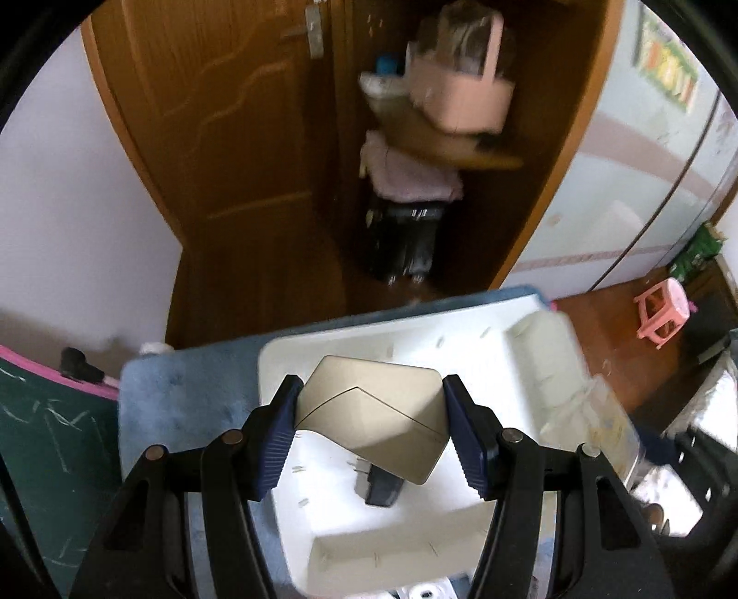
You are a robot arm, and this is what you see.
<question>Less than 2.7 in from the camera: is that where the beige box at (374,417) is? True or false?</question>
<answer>false</answer>
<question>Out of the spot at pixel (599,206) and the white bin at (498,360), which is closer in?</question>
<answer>the white bin at (498,360)</answer>
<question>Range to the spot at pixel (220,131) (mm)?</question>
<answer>761 mm</answer>
